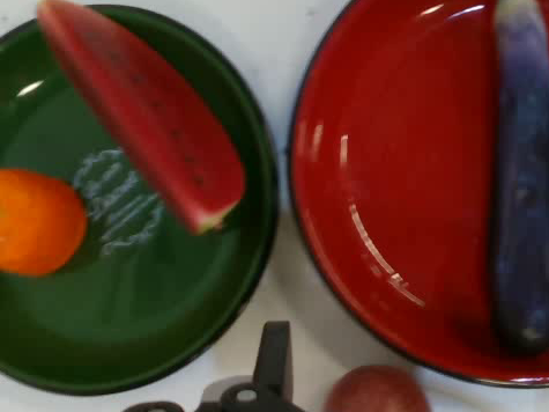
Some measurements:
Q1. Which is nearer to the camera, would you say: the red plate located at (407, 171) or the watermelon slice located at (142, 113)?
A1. the watermelon slice

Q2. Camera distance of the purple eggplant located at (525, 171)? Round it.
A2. about 37 cm

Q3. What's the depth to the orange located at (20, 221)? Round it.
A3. about 38 cm

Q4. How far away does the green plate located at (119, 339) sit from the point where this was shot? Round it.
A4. about 42 cm

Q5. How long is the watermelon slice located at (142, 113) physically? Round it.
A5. about 13 cm

